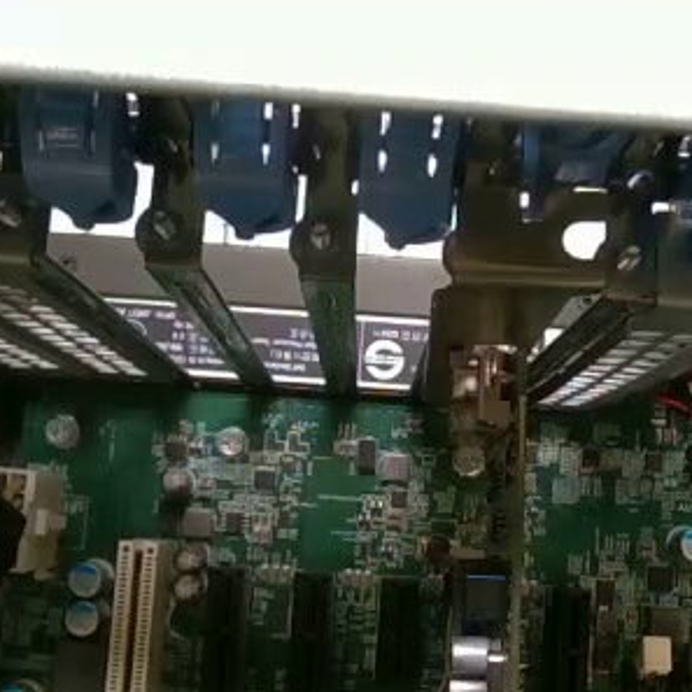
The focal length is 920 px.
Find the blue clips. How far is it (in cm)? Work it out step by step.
Position in the image: (255, 152)
Edge pixels: (198, 170), (291, 166)
Size in pixels = sqrt((291 - 198)^2 + (170 - 166)^2) = 93 px
Physical size: about 1.1 cm
Depth = focal length * physical size / size in pixels = 920 * 1.1 / 93 = 10.9 cm
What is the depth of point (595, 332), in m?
0.142
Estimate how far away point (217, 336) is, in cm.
16.7
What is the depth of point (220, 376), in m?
0.218
